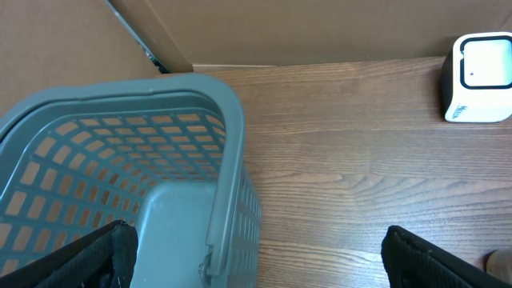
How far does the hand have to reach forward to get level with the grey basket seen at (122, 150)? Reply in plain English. The grey basket seen at (122, 150) lies ahead of the gripper tips, along the gripper axis, by 10.7 in.
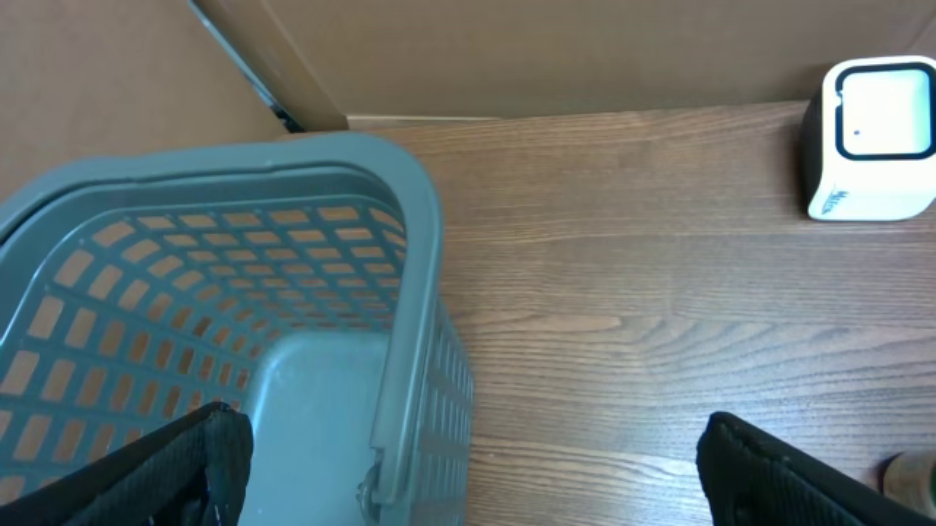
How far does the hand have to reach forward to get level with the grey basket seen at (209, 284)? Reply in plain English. The grey basket seen at (209, 284) lies ahead of the gripper tips, along the gripper axis, by 11.1 in.
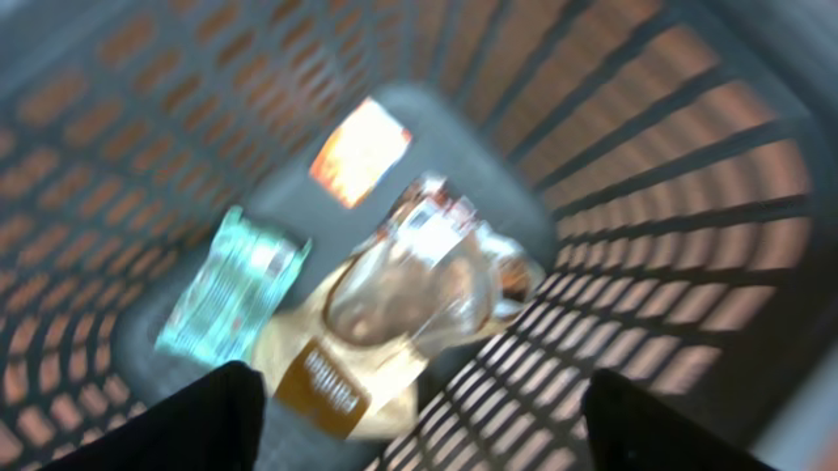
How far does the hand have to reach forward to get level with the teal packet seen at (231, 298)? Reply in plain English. The teal packet seen at (231, 298) lies ahead of the gripper tips, along the gripper axis, by 8.4 in.
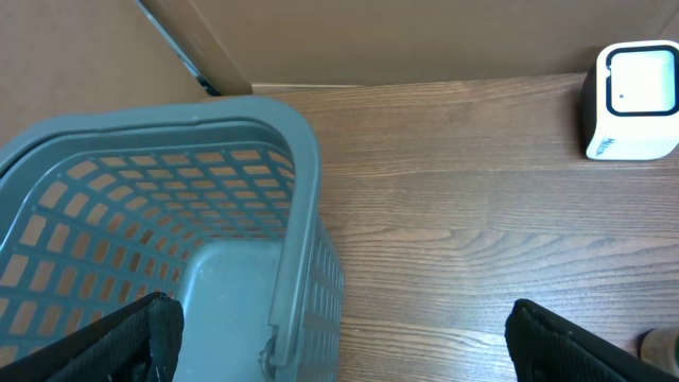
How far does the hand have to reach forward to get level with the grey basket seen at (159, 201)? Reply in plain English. The grey basket seen at (159, 201) lies ahead of the gripper tips, along the gripper axis, by 10.9 in.
